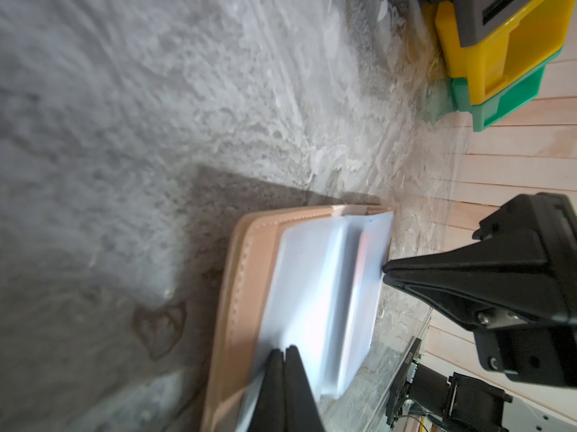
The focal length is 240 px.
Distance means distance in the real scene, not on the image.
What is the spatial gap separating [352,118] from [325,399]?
0.165 meters

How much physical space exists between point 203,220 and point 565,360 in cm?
20.1

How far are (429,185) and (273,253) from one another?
0.945 ft

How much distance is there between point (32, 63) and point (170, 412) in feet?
0.263

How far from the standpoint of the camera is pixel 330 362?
0.126 metres

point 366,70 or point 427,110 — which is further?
point 427,110

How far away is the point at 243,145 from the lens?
0.231ft

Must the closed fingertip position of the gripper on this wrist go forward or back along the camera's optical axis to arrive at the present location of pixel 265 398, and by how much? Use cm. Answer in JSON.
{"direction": "back", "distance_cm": 2.6}

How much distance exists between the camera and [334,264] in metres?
0.116

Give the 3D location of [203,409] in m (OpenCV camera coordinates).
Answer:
(-0.027, 0.058, 0.076)

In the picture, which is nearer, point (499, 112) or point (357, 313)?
point (357, 313)

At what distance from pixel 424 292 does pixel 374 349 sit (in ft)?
0.364

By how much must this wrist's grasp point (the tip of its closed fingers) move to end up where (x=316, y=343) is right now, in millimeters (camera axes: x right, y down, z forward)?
(16, 4, 22)

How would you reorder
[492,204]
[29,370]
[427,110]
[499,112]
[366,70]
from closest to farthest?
[29,370] < [366,70] < [427,110] < [499,112] < [492,204]

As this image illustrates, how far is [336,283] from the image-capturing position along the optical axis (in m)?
0.120

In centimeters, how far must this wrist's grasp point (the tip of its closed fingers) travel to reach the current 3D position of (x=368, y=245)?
7.1

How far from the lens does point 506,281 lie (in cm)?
13.3

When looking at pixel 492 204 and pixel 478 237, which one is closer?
pixel 478 237

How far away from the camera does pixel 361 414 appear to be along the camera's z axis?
0.827 ft

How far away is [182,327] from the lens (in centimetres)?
6.5

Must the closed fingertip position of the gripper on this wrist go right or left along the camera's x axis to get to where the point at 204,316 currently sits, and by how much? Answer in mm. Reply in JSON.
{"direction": "left", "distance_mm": 22}

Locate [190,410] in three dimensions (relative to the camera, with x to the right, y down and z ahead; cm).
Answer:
(-3.0, 5.6, 7.2)

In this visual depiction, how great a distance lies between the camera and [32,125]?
0.124ft

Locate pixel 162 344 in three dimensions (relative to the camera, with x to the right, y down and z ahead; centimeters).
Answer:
(-3.3, 3.1, 6.1)

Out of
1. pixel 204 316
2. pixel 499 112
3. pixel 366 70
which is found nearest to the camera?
pixel 204 316

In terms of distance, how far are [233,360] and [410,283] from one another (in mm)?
125

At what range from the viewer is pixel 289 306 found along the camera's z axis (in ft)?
0.300
